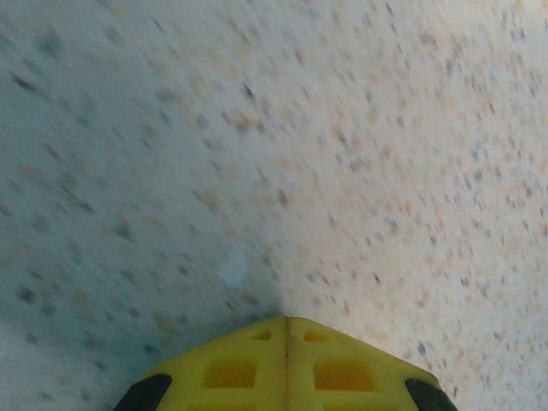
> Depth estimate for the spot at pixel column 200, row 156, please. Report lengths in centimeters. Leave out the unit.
7.8
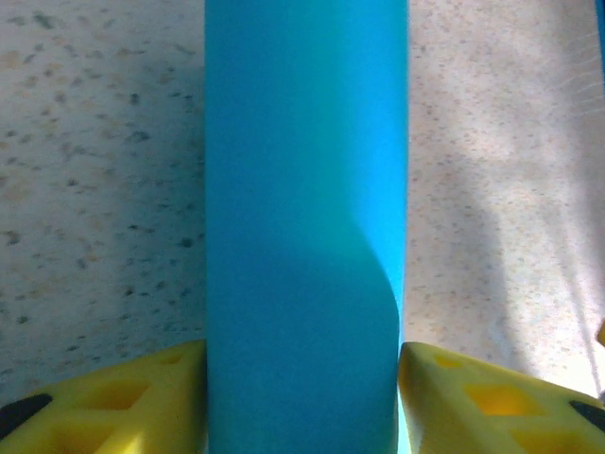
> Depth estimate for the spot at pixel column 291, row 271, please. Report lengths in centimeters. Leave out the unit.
6.8
